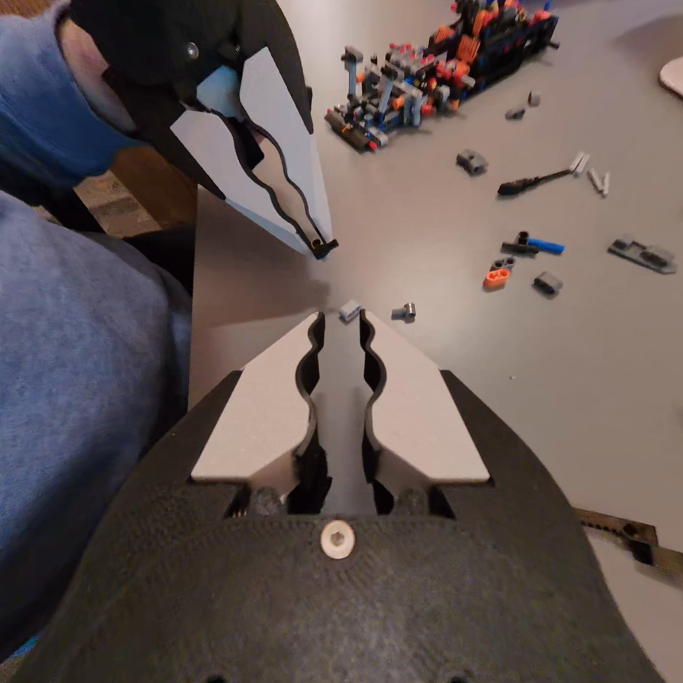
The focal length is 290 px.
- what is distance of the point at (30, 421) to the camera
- 140mm
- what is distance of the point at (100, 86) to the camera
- 205mm
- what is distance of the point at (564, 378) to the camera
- 169mm
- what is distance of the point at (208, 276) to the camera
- 242mm
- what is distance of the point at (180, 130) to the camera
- 152mm
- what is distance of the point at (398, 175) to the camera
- 262mm
